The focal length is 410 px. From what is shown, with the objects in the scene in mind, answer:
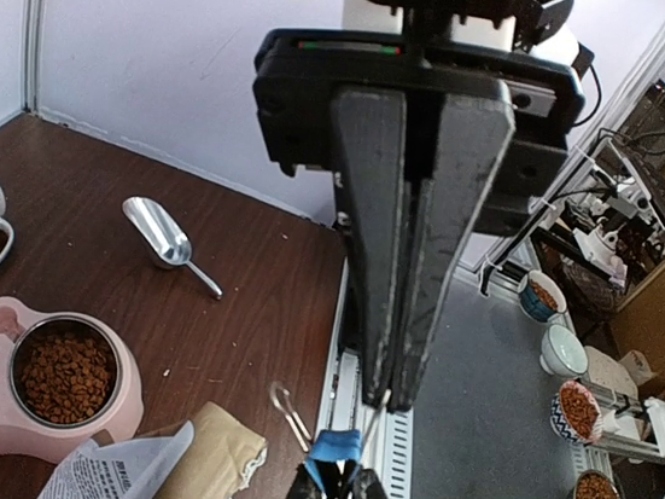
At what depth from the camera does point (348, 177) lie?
0.10 m

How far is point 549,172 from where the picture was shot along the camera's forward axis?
0.12 meters

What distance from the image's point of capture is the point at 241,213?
0.66 m

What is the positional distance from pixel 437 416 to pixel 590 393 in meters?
0.32

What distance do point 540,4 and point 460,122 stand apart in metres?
0.14

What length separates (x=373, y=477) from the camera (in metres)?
0.08

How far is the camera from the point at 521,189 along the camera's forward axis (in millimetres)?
135

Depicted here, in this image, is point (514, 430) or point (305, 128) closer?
point (305, 128)

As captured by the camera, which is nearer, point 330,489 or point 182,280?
point 330,489

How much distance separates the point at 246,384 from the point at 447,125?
0.42 metres

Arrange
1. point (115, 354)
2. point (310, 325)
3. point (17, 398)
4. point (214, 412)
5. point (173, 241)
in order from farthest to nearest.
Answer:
1. point (310, 325)
2. point (173, 241)
3. point (115, 354)
4. point (17, 398)
5. point (214, 412)

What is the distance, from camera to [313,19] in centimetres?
55.7

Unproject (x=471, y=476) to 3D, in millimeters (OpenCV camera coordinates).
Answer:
(185, 298, 459)

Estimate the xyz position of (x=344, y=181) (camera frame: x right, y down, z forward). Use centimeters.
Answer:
(0.3, -1.6, 9.6)

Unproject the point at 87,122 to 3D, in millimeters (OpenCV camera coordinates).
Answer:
(-494, -265, 699)

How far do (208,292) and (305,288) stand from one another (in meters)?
0.15

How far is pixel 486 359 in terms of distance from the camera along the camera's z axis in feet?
2.08

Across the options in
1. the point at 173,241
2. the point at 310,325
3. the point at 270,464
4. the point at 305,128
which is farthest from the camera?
the point at 310,325

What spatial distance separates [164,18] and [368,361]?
27.35 inches

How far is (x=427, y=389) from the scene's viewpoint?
541 mm

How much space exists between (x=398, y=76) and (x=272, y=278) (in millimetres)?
503

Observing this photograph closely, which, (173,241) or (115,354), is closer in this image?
(115,354)

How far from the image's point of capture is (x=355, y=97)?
0.10 m
